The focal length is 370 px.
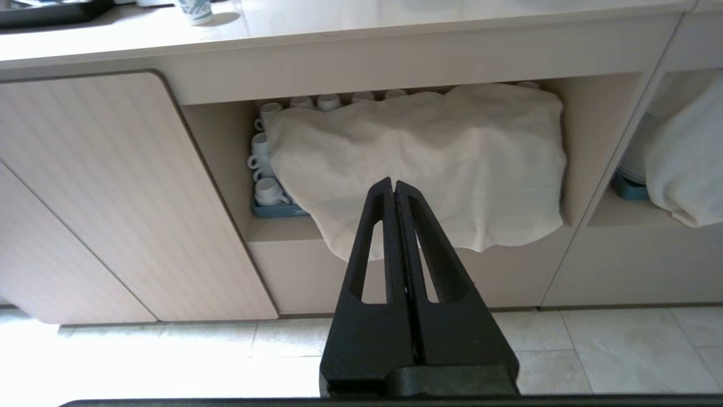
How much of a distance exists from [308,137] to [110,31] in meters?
0.426

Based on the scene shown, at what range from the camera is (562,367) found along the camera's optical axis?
1.034m

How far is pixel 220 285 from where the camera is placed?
40.58 inches

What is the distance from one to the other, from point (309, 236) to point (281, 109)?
1.099 ft

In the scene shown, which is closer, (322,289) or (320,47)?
(320,47)

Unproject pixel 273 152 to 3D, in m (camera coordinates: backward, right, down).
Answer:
(-0.908, -0.224, -0.132)

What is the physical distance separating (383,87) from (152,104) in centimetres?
40.6

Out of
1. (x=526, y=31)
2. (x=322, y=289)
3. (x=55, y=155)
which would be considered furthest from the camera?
(x=322, y=289)

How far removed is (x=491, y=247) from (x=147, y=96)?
80.5cm

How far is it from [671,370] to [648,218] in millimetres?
473

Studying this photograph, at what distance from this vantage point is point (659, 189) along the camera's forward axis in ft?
2.814

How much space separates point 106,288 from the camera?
1.060 metres

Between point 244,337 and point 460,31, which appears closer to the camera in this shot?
point 460,31

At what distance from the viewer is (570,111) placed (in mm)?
845

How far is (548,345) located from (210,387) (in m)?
1.004

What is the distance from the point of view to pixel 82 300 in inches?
43.67

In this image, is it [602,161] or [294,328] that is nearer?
[602,161]

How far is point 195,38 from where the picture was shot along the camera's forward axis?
0.588 meters

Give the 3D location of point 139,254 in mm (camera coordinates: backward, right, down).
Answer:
(-939, -580, 125)

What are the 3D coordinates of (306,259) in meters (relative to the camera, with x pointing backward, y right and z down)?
(-0.965, -0.150, 0.139)

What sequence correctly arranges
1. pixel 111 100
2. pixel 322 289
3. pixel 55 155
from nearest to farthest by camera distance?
pixel 111 100
pixel 55 155
pixel 322 289

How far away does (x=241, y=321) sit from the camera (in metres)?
1.191

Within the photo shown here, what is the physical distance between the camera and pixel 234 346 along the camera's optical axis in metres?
1.142
